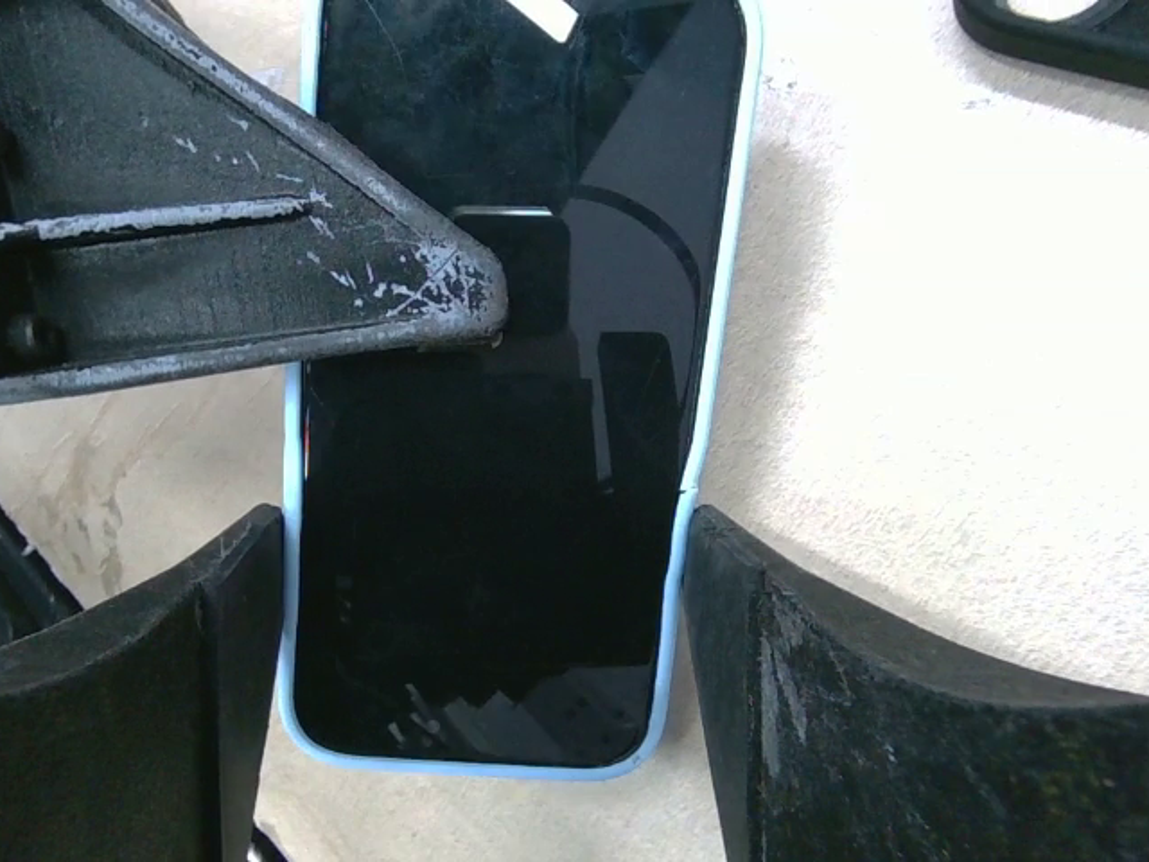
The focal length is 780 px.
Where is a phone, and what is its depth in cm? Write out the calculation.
Position in the image: (491, 466)
Edge pixels: (289, 370), (712, 392)
Span in pixels = sqrt((712 - 289)^2 + (392 - 370)^2) = 424 px
Real span ≈ 7.3 cm
Depth = focal length * real span / span in pixels = 780 * 7.3 / 424 = 13.4 cm
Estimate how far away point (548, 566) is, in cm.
13.8
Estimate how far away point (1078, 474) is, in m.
0.13
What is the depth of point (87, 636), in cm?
8.5
